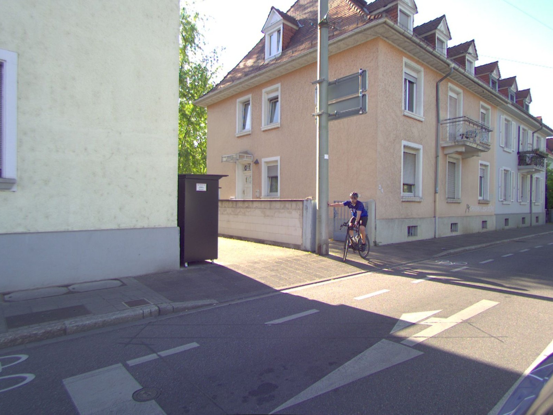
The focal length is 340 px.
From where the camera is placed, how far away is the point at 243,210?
1235 centimetres

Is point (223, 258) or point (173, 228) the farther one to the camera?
point (223, 258)

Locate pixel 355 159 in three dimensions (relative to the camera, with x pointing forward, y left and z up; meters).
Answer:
(12.95, -2.94, 1.73)

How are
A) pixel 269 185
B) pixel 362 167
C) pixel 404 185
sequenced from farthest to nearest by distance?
pixel 269 185 > pixel 404 185 > pixel 362 167

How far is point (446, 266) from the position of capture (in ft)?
28.8

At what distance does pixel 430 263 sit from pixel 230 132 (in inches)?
510

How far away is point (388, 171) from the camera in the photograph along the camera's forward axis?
1271cm

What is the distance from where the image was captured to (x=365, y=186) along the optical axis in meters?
12.6

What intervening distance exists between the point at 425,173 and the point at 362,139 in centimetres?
380

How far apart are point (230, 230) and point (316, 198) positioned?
171 inches

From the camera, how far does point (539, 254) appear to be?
436 inches

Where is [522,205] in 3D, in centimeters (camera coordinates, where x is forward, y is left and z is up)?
(2441, -1696, 14)

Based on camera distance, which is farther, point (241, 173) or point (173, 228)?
point (241, 173)

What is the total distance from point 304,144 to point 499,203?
1388 centimetres

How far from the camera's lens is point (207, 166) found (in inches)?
819

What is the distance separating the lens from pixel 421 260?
9.88 metres

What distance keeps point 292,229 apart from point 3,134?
7344 mm

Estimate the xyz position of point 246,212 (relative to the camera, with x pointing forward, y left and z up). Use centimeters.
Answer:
(1226, 109, -17)

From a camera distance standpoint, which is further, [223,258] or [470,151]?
[470,151]

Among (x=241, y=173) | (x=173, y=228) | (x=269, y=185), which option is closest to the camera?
(x=173, y=228)

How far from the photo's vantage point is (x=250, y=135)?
694 inches

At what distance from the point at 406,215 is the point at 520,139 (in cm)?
1599

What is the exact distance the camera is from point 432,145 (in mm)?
15067
